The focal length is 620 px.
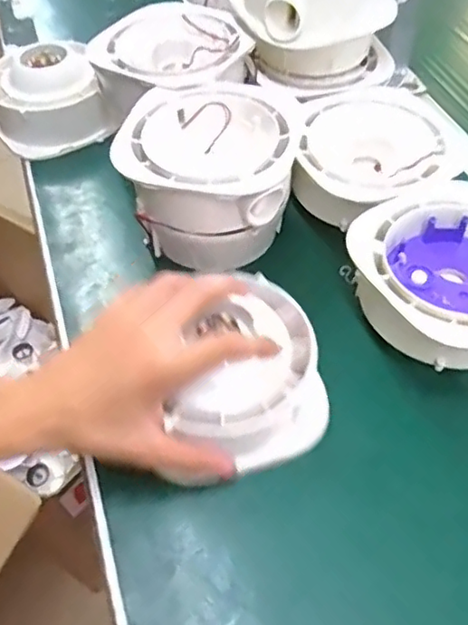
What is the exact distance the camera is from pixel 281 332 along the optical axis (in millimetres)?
419

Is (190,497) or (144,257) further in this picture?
(144,257)

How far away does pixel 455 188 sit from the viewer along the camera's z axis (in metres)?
0.50

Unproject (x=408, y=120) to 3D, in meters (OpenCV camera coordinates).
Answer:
(0.156, -0.171, 0.553)

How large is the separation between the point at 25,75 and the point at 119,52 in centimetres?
11.3

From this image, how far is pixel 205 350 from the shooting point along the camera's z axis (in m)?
0.38

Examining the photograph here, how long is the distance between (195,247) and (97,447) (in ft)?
0.61

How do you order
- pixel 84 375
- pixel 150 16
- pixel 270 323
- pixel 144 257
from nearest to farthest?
pixel 84 375 < pixel 270 323 < pixel 144 257 < pixel 150 16

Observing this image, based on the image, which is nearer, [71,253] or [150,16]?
[71,253]

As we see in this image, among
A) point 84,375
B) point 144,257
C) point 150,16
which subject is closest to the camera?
point 84,375

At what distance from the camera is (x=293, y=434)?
0.43m

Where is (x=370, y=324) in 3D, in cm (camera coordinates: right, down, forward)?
(10.2, 0.9, 46.8)

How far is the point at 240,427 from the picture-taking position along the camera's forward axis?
0.39 meters

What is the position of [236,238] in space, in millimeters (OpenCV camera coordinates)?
(2, -58, 488)

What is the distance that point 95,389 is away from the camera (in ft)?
1.19

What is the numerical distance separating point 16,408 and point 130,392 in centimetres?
6.6

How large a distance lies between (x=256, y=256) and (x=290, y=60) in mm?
196

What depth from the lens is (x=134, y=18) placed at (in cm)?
60.3

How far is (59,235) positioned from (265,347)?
267 millimetres

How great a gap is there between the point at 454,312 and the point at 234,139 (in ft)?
0.72

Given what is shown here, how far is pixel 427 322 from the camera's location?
41.8 cm

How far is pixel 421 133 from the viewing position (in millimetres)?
546
